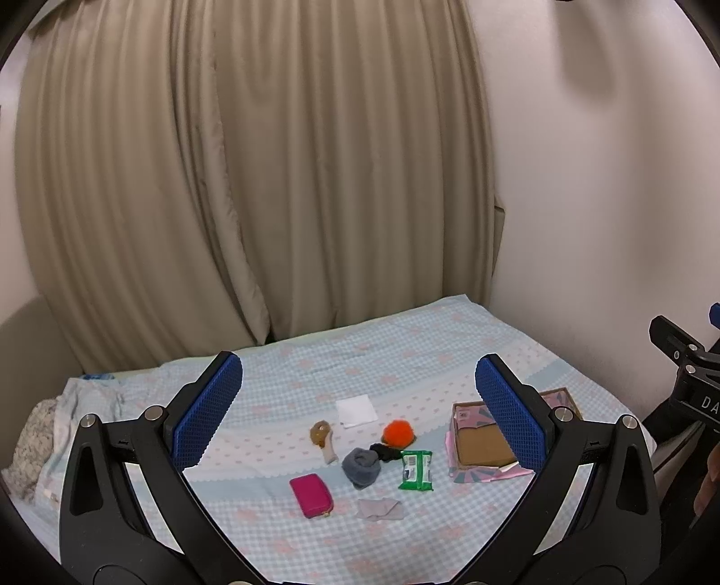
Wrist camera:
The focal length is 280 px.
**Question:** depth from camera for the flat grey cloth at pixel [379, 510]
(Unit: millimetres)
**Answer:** Estimated at 426 mm.

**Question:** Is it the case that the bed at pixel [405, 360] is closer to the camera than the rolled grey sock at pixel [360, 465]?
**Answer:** no

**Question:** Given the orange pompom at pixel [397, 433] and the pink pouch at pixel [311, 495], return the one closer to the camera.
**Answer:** The closer one is the pink pouch.

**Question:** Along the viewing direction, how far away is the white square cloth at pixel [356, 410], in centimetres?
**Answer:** 71.8 cm from the camera.

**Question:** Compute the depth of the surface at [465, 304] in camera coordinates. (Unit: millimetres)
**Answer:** 1165 mm from the camera.

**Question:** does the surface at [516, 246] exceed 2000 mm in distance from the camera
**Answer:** no

